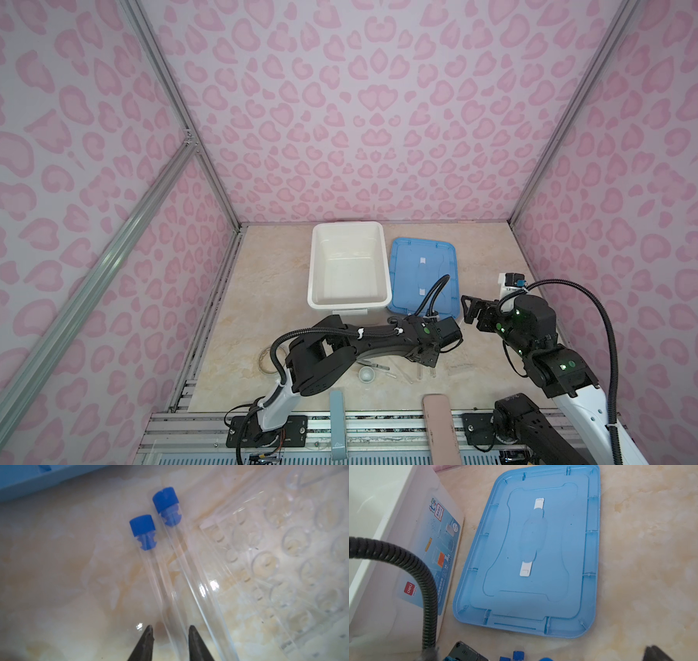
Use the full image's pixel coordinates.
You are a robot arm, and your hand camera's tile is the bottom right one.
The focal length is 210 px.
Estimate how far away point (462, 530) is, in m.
0.473
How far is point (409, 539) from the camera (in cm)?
31.1
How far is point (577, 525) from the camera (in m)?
0.380
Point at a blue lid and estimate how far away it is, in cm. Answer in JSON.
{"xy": [534, 552], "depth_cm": 37.8}
